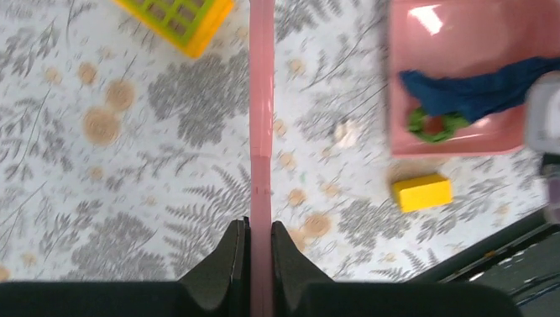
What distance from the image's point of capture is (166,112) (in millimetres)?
373

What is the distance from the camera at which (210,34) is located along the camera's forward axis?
1.130 ft

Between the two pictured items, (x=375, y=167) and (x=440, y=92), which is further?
(x=375, y=167)

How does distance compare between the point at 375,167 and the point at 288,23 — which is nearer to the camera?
the point at 288,23

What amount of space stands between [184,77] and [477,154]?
0.30m

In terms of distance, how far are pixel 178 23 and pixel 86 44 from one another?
11.0 centimetres

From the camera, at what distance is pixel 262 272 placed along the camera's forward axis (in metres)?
0.11

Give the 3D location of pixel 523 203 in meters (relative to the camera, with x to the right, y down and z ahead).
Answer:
(0.259, 0.049, 0.389)

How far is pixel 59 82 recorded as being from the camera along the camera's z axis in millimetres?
368

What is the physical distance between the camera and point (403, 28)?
351 mm

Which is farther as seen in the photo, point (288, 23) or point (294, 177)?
point (294, 177)

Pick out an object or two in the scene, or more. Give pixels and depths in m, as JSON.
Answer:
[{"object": "yellow-green block", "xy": [168, 2], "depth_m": 0.320}, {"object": "brush", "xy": [261, 99], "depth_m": 0.145}, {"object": "pan", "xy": [479, 23], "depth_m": 0.346}]

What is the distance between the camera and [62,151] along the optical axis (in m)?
0.38

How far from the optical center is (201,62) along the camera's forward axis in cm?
36.2

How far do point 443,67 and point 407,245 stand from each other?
189mm

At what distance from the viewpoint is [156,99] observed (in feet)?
1.21

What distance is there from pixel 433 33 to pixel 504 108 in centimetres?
9.4

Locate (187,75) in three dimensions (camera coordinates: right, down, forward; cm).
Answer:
(-9.3, -8.3, 36.4)
